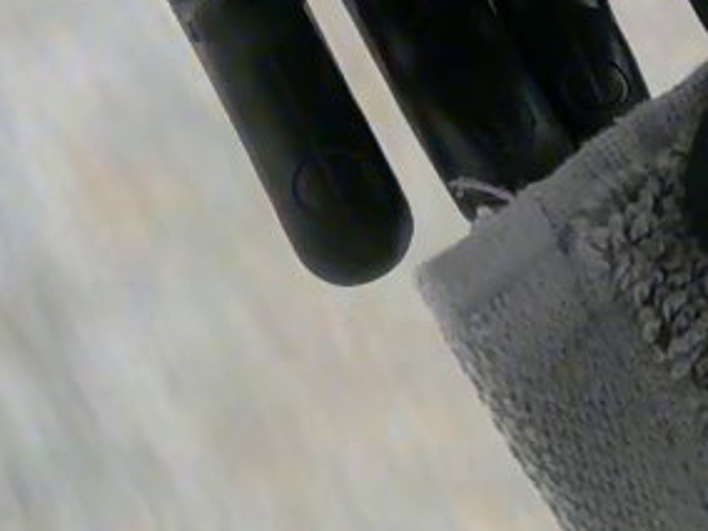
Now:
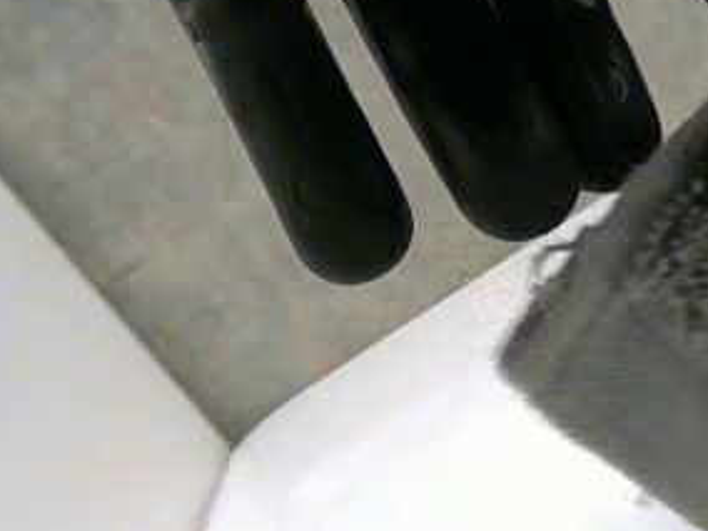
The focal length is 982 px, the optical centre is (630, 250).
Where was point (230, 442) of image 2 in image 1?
out of view
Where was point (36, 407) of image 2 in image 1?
out of view
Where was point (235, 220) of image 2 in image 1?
out of view
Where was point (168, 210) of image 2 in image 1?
out of view
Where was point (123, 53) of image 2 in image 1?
[162, 514]
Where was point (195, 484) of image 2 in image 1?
out of view
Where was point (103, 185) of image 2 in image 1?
out of view
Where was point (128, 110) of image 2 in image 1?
out of view
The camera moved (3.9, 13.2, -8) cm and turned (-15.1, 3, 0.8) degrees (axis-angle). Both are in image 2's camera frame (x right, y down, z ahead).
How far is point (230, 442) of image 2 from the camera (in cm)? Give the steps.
In image 1: out of view, so can't triangulate
Depth by eye: about 69.8 cm
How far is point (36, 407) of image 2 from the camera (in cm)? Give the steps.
In image 1: out of view, so can't triangulate
Depth by eye: about 51.5 cm
